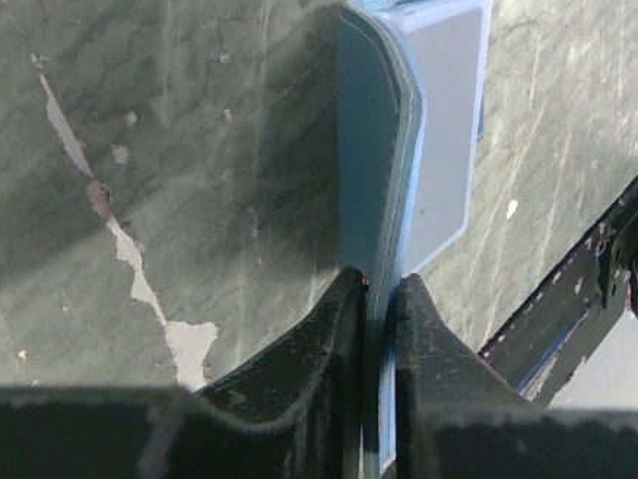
(1) camera to point (421, 308) distance pls
No need to be exact. Write numbers in words.
Solution: One hundred fourteen millimetres.
(2) Say the depth of point (330, 357). No need to be exact. Write numbers in words.
Solution: Ninety-four millimetres.
(3) Estimate the extra distance from the camera to point (463, 330) compared with point (427, 324). No need to be exact. Write numbers in words.
Solution: Two hundred eight millimetres.
(4) For this image, determine the depth of point (593, 361). No need to be exact. Write numbers in words.
Solution: Four hundred eighty millimetres.
(5) Find the distance between point (427, 324) and point (330, 357). No need to be exact. Write numbers in words.
Solution: Twenty millimetres.
(6) What's the camera depth reading for point (200, 305)? No need to be exact. Write numbers in words.
Solution: One hundred ninety-two millimetres.
